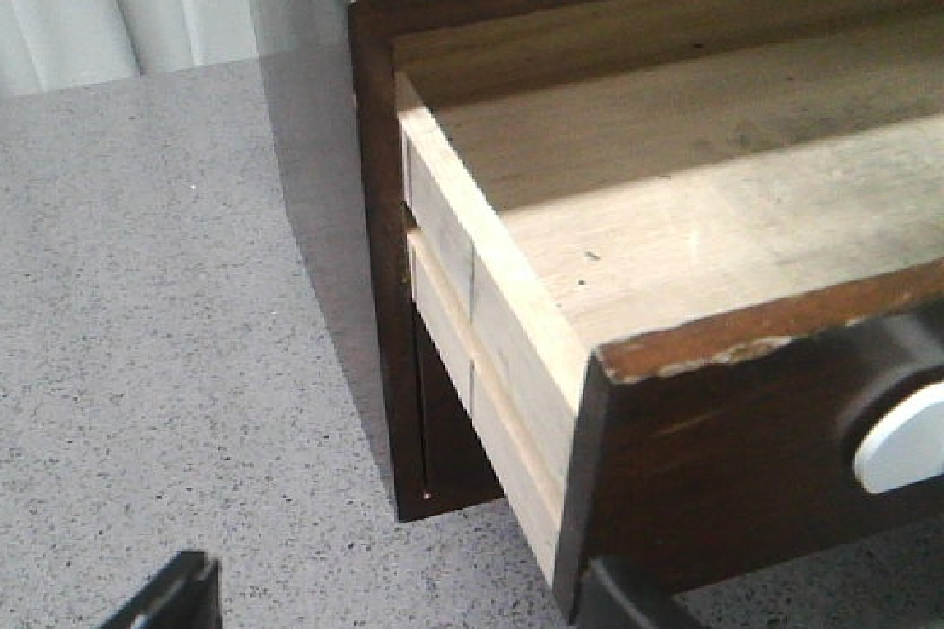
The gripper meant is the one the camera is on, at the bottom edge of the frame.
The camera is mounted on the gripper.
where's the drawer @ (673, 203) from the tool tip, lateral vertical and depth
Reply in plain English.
99 millimetres right, 24 millimetres up and 199 millimetres forward to reach the drawer.
